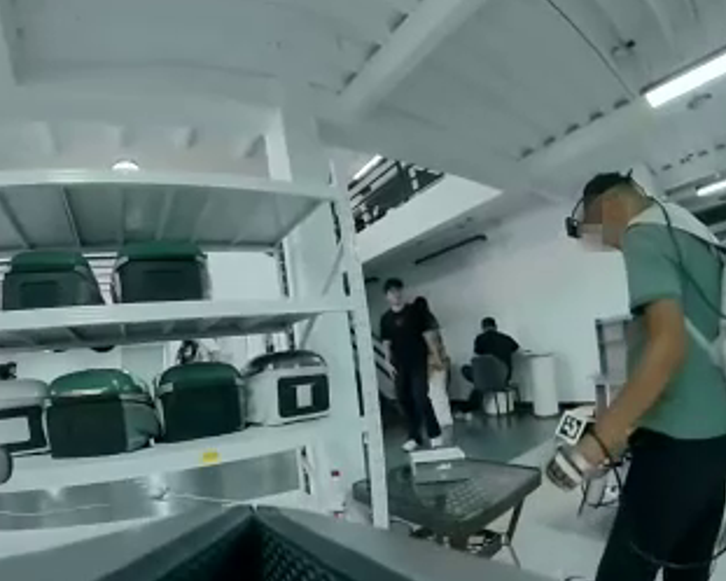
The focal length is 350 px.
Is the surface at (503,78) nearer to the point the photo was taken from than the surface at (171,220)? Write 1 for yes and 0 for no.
0
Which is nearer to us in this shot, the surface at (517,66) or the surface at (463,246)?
the surface at (517,66)
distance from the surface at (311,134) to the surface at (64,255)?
about 1.46 m
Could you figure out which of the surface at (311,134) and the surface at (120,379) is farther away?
the surface at (311,134)
